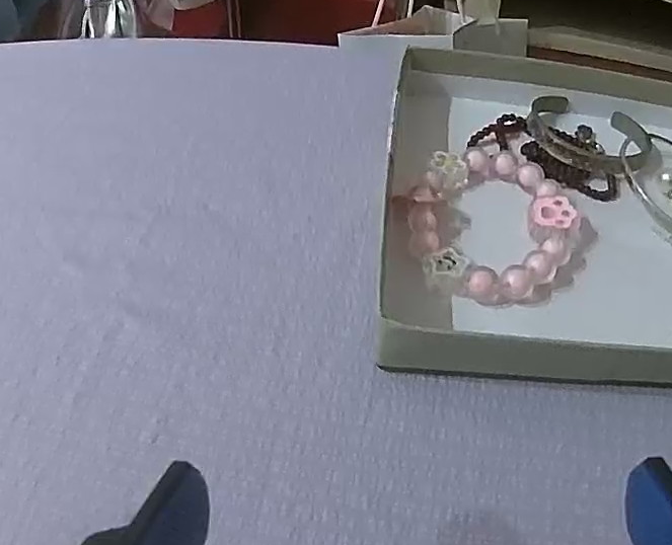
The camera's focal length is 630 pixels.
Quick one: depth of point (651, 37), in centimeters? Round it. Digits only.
64
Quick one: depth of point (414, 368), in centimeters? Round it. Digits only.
21
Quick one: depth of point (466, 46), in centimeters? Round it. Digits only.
58
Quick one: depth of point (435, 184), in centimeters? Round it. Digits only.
27
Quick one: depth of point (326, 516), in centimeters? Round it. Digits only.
18
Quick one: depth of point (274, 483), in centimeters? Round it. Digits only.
18
